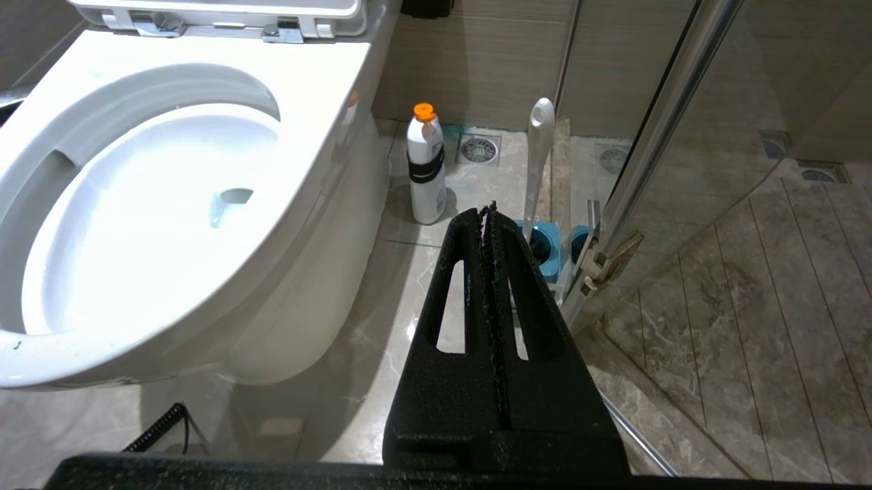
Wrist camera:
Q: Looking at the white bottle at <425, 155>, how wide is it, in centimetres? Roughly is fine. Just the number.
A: 6
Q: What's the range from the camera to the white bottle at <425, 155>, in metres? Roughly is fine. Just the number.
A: 0.76
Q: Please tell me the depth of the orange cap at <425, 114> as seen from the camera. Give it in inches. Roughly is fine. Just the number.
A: 28
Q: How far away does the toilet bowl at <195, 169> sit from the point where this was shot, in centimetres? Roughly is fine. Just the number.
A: 65
